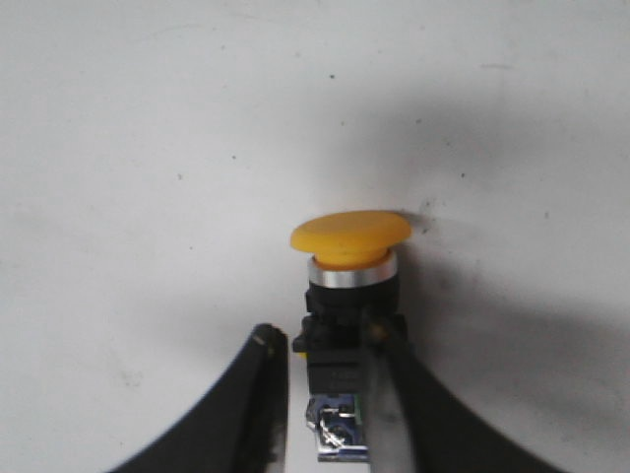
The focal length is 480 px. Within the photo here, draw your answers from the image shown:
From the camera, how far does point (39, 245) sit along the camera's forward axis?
7.59 inches

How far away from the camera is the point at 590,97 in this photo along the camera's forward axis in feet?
0.505

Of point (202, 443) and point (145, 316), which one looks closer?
point (202, 443)

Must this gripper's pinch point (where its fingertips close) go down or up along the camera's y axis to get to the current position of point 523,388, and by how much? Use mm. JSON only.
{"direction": "down", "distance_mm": 25}

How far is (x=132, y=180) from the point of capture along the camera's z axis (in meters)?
0.183

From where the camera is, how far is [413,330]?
0.175m

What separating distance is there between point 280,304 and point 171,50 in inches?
3.91

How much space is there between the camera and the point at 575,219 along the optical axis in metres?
0.160

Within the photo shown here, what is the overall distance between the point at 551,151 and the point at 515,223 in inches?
1.01

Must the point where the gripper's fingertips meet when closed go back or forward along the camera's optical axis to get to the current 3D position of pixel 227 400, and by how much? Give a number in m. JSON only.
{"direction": "back", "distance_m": 0.036}

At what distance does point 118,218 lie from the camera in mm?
186

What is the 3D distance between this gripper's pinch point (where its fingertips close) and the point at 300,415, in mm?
82

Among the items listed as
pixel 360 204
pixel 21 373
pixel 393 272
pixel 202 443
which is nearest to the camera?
pixel 202 443

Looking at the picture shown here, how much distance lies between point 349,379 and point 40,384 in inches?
5.33

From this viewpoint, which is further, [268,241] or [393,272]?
[268,241]

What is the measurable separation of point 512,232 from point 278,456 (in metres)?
0.109

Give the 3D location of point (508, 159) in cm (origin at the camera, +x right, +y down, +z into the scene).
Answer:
(6.5, -2.2, 16.1)

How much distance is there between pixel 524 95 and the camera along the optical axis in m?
0.157

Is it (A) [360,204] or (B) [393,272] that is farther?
(A) [360,204]

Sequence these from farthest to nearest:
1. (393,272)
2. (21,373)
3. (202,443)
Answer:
1. (21,373)
2. (393,272)
3. (202,443)

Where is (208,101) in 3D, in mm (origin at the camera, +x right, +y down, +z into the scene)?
(-37, -44, 174)

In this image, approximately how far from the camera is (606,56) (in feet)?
0.496

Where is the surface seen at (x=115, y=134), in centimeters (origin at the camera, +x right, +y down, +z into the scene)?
(-7.3, -3.4, 18.1)

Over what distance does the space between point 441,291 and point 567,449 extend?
0.071 metres

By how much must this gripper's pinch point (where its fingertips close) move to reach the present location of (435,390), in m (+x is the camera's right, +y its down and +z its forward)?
(0.018, -0.004, -0.035)

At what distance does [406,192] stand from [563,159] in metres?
0.051

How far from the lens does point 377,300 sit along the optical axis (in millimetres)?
148
